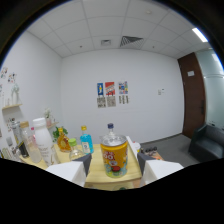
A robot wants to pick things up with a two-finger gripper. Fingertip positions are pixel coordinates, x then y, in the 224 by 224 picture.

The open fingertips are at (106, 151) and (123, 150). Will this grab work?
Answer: No

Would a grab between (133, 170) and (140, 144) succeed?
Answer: No

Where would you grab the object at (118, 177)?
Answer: [[96, 152], [132, 148]]

